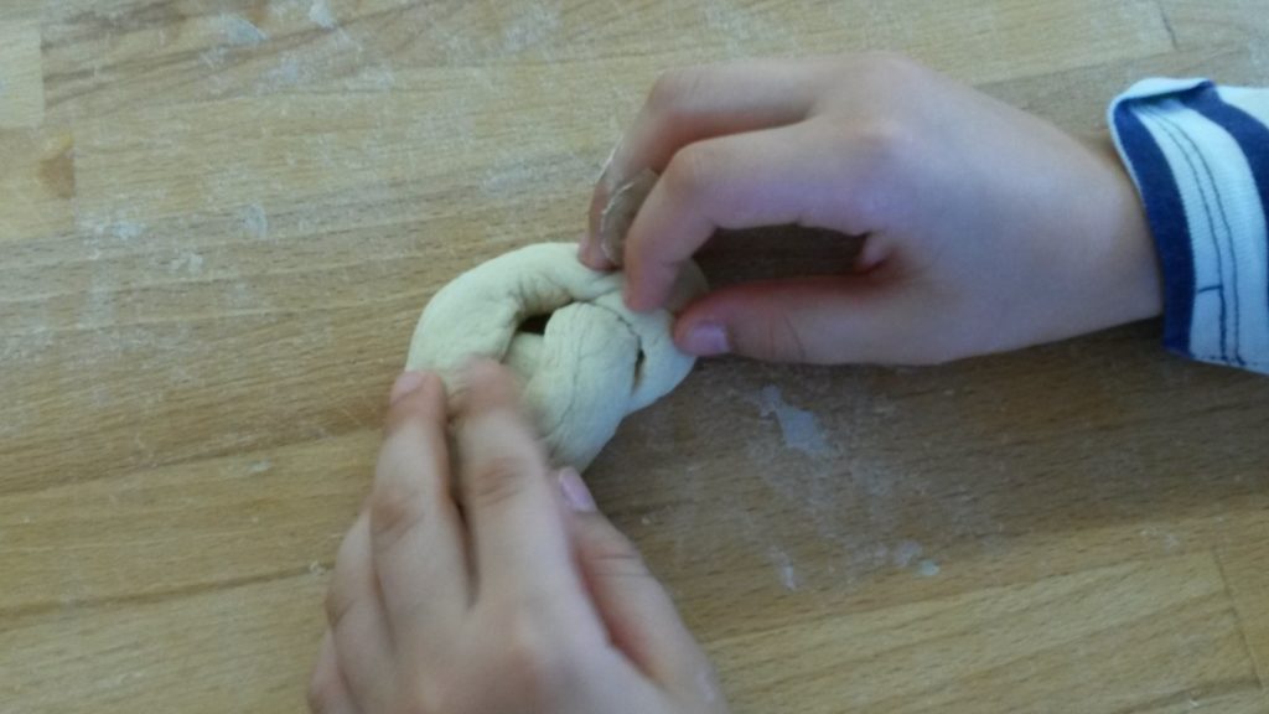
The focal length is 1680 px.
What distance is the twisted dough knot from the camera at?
384 mm
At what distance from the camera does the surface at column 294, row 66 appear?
434 mm
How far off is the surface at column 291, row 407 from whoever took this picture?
408 mm
